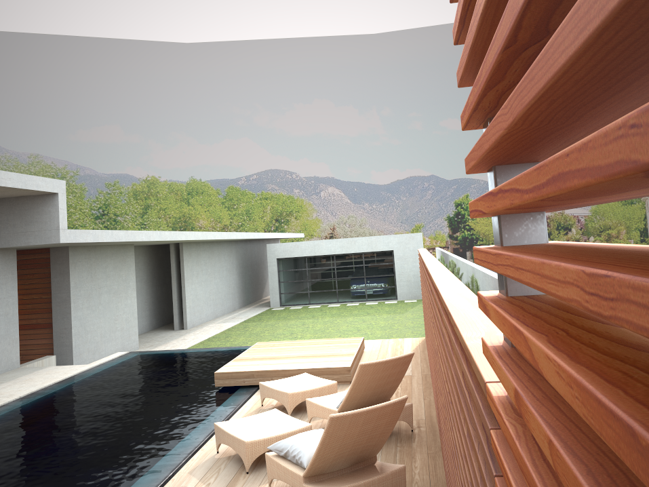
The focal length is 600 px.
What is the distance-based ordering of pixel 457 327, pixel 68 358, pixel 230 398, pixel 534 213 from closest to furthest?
1. pixel 534 213
2. pixel 457 327
3. pixel 230 398
4. pixel 68 358

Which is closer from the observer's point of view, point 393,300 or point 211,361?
point 211,361

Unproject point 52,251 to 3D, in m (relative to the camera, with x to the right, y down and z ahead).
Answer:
(-6.31, 0.18, 13.92)

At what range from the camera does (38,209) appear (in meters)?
11.0

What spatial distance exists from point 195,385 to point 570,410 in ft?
30.0

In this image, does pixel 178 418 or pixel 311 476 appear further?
pixel 178 418

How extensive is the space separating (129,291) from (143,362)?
5.59 metres

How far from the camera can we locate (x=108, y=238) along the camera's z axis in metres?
12.7

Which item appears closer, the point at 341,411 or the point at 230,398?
the point at 341,411

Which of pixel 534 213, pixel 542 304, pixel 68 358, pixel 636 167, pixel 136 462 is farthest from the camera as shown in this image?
pixel 68 358

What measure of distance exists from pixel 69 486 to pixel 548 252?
235 inches

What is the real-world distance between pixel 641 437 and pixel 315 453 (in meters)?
4.37

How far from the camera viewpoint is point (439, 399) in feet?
17.1

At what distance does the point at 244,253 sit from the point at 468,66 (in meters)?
27.7

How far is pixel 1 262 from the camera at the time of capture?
455 inches

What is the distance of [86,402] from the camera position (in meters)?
8.74

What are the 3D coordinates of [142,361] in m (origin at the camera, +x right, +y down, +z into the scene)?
(-3.50, 2.25, 11.69)

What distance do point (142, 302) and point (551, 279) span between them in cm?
2136

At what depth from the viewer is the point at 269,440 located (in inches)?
224

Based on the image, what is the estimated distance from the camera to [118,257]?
16.2 metres

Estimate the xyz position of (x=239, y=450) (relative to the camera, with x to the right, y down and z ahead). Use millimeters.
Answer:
(-787, 1890, 5690)

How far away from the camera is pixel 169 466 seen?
19.5 ft

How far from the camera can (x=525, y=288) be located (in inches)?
40.8
